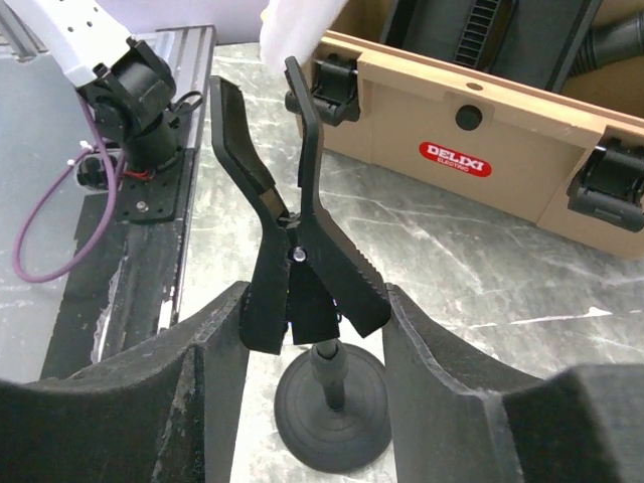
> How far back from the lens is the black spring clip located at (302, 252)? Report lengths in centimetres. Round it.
13
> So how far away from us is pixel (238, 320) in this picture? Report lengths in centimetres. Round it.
13
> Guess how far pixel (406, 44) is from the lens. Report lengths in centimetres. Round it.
52
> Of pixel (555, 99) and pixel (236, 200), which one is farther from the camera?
pixel (236, 200)
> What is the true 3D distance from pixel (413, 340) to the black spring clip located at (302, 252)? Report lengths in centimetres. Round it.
4
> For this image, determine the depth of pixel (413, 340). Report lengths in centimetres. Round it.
9
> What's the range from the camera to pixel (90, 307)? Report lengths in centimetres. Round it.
46
